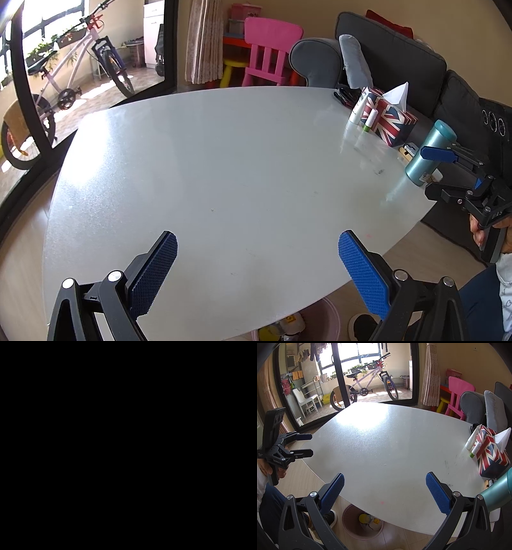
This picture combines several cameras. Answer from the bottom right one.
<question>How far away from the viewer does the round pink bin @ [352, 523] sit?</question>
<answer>Depth: 16.3 inches.</answer>
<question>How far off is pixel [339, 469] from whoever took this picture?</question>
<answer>About 11.0 inches from the camera.</answer>
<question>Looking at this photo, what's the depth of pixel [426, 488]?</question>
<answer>Its depth is about 8.4 inches.</answer>
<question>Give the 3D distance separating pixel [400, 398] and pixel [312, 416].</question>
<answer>~81.7 inches</answer>
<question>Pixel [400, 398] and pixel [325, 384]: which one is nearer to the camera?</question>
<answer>Pretty sure it's pixel [400, 398].</answer>
